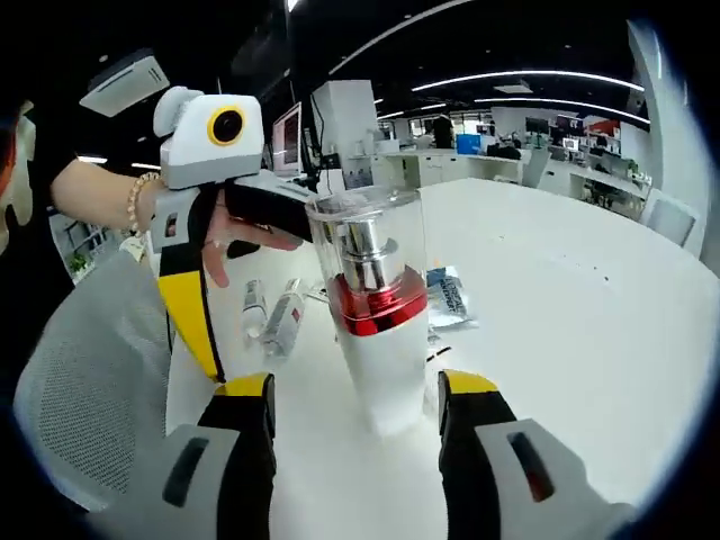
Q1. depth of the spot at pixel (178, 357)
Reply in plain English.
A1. Around 25.4 centimetres.

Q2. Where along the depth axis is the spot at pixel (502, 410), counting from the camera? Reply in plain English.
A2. That's 6.5 centimetres.

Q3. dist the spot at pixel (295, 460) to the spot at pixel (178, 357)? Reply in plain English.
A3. Close to 24.1 centimetres.

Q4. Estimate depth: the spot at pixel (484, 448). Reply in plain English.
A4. Roughly 4.7 centimetres.

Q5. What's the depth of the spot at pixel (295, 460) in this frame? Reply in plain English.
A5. Depth: 13.6 centimetres.

